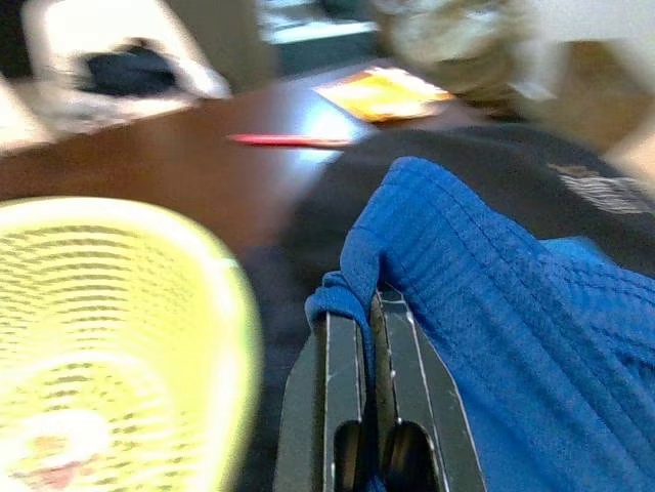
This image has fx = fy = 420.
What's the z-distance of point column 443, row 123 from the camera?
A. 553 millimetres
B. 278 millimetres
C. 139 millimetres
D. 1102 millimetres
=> A
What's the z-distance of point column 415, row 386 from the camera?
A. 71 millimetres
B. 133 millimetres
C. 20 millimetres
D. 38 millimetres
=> A
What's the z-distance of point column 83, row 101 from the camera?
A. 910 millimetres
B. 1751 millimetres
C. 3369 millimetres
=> A
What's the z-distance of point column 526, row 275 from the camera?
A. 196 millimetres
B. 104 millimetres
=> B
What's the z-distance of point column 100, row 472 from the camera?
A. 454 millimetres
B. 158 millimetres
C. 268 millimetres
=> C
